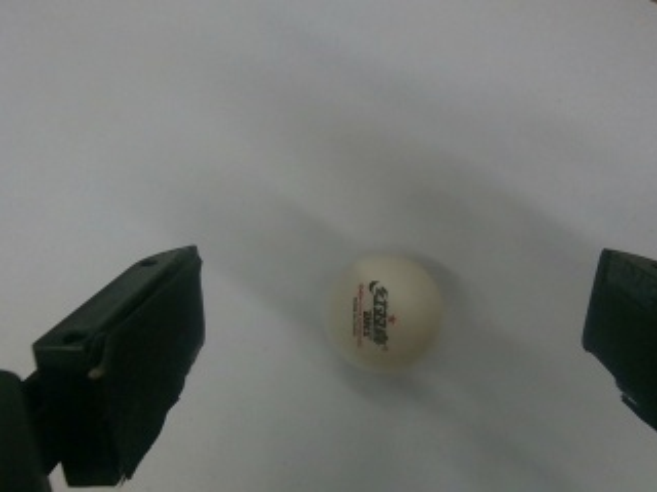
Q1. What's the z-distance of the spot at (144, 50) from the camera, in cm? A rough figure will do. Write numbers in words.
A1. twenty-one centimetres

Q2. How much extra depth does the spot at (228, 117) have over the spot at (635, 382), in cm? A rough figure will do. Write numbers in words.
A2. twelve centimetres

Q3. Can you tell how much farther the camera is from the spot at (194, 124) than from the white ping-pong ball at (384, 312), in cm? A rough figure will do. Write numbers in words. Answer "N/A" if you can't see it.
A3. six centimetres

